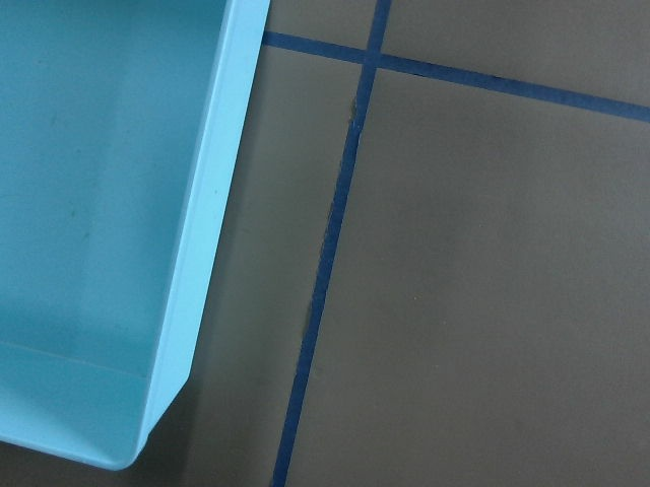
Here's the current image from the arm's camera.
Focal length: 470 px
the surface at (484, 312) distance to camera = 33.7 centimeters
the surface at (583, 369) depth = 33.5 centimeters
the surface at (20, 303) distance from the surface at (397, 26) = 34.4 centimeters
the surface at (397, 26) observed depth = 33.4 centimeters
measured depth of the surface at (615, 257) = 33.2 centimeters
